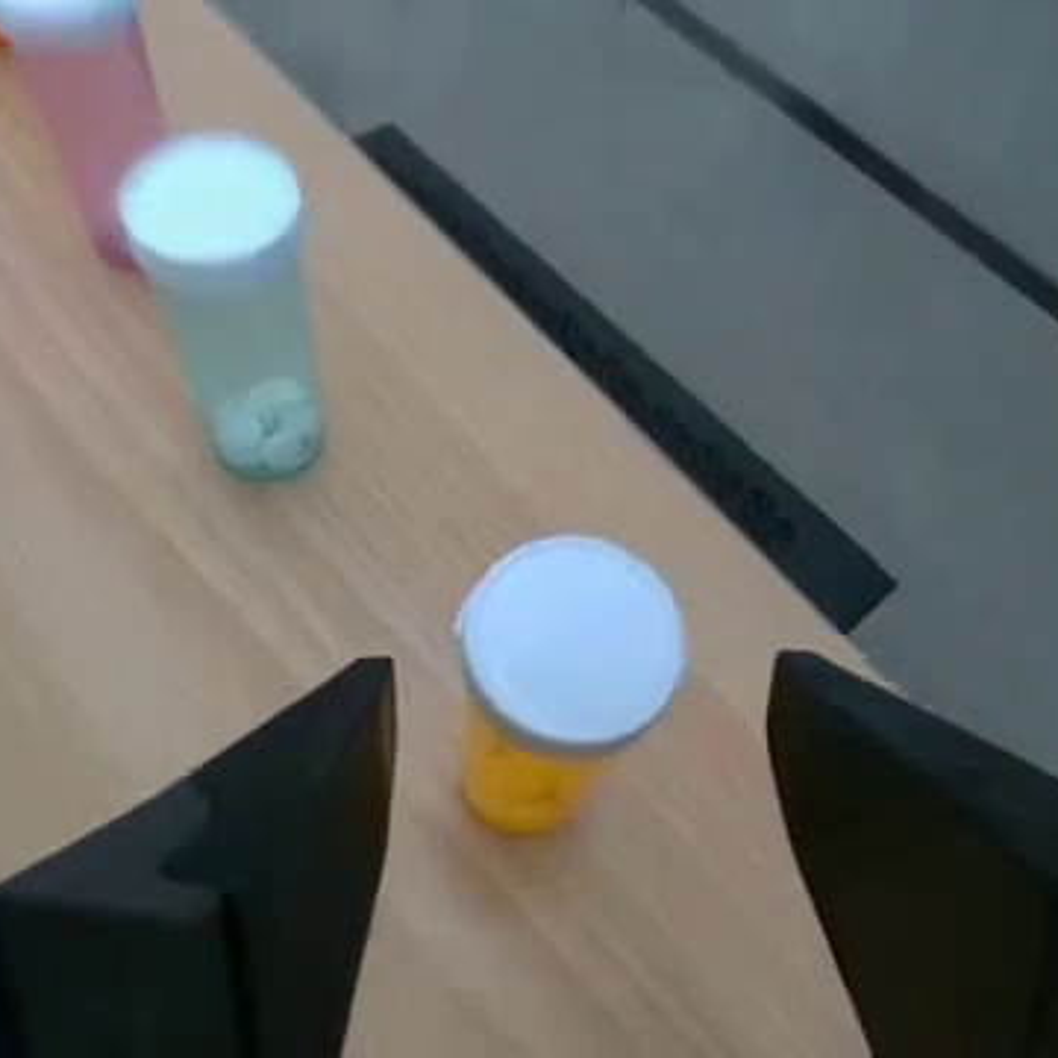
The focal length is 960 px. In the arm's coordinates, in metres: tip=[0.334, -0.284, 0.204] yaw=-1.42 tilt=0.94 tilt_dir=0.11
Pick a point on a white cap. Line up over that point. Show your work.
White cap: at (574, 642)
Where the gripper would land: (591, 696)
Error right in the picture ≈ -0.002 m
Error up in the picture ≈ 0.005 m
Picture right, in the arm's axes = (cos(yaw), sin(yaw)) = (cos(-1.42), sin(-1.42)) = (0.150, -0.989)
Picture up, in the arm's axes = (-sin(yaw), cos(yaw)) = (0.989, 0.150)
Move = error right · picture right + error up · picture up = -0.002 · (0.150, -0.989) + 0.005 · (0.989, 0.150) = (0.005, 0.003) m
Target = tip + move = (0.334, -0.284) + (0.005, 0.003) = (0.339, -0.281) m
Distance to move = √(0.005² + 0.003²) = 0.006 m
Lined up before moving (within 0.02 m)? 0.006 < 0.02, so yes
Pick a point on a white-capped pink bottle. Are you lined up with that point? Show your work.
White-capped pink bottle: at (89, 77)
Where the gripper would land: (591, 696)
Error right in the picture ≈ -0.086 m
Error up in the picture ≈ 0.118 m
Picture right, in the arm's axes = (cos(yaw), sin(yaw)) = (cos(-1.42), sin(-1.42)) = (0.150, -0.989)
Picture up, in the arm's axes = (-sin(yaw), cos(yaw)) = (0.989, 0.150)
Move = error right · picture right + error up · picture up = -0.086 · (0.150, -0.989) + 0.118 · (0.989, 0.150) = (0.104, 0.103) m
Target = tip + move = (0.334, -0.284) + (0.104, 0.103) = (0.438, -0.181) m
Distance to move = √(0.104² + 0.103²) = 0.146 m
Lined up (within 0.02 m)? 0.146 ≥ 0.02, so no
